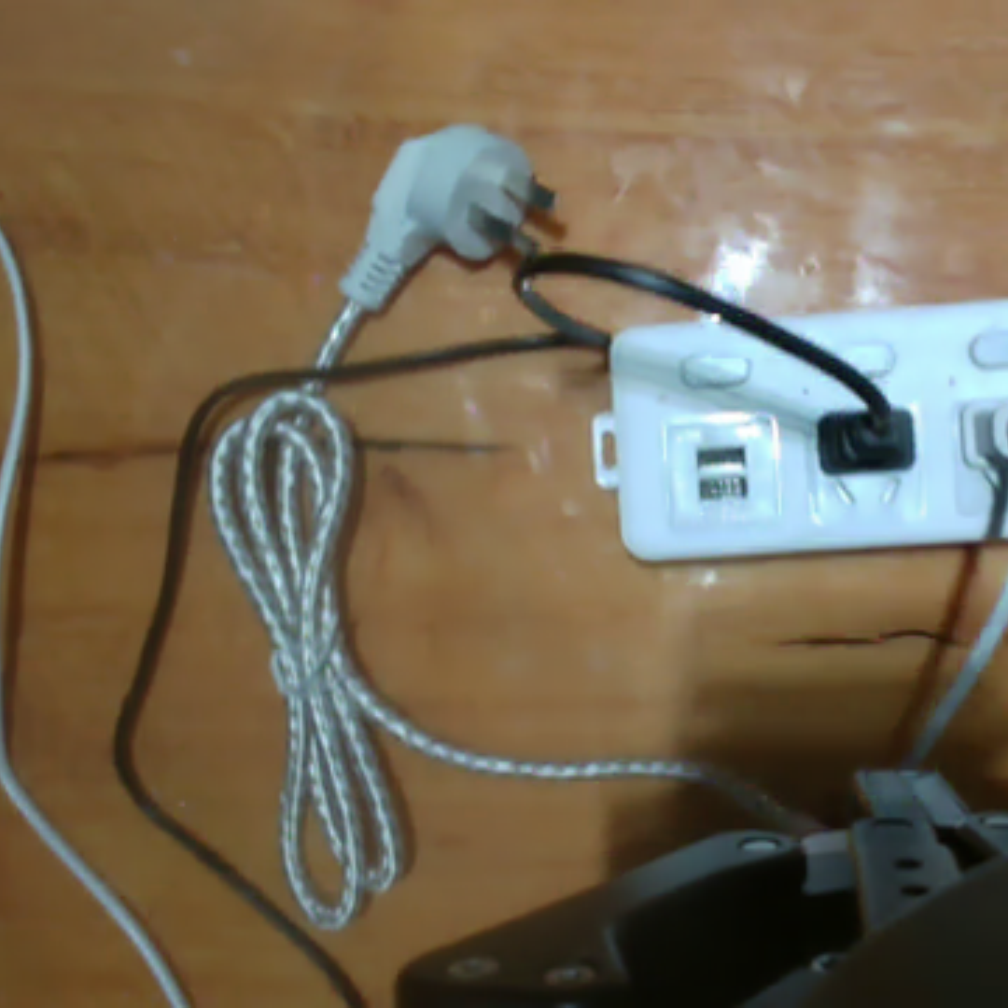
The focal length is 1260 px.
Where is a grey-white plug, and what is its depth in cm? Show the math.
Location: (457, 197)
Endpoints: (406, 145), (450, 250)
Size in the image = √((450 - 406)² + (250 - 145)²) = 114 px
True size ≈ 3.5 cm
Distance from the camera = focal length × true size / size in the image = 1260 × 3.5 / 114 = 38.7 cm
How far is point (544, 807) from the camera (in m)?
0.402
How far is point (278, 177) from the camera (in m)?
0.404
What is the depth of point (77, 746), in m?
0.410
